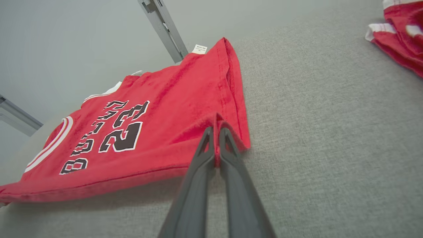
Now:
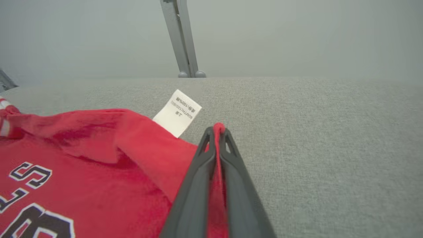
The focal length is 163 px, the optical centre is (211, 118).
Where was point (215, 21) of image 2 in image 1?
[193, 15]
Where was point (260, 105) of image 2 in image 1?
[239, 49]
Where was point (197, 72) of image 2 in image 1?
hidden
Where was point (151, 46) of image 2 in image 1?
[149, 54]
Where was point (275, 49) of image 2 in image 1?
[250, 20]
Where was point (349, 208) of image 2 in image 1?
[302, 70]
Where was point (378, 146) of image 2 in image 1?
[322, 37]
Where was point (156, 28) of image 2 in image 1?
[149, 38]
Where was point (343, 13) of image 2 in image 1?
out of view
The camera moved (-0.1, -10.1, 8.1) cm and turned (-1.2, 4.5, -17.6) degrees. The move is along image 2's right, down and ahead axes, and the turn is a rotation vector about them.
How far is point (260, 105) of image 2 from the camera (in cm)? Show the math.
Same point in image 1: (239, 49)
Lens distortion: small
Without the rotation = (239, 49) rotated by (1.2, -4.5, 17.6) degrees = (246, 56)
Disparity in y = 56 - 105 = -49 px
Pixels from centre = 56 - 118 = -62 px
Depth = (focal length * move down - pixels from centre * move ahead) / disparity = (163 * (-10.1) - (-62) * 8.1) / (-49) = (-1646.3 - (-502.2)) / (-49) = -1144.1 / (-49) = 23.3 cm
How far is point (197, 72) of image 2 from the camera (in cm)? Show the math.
Same point in image 1: hidden, so can't triangulate
Depth by eye: about 62.8 cm
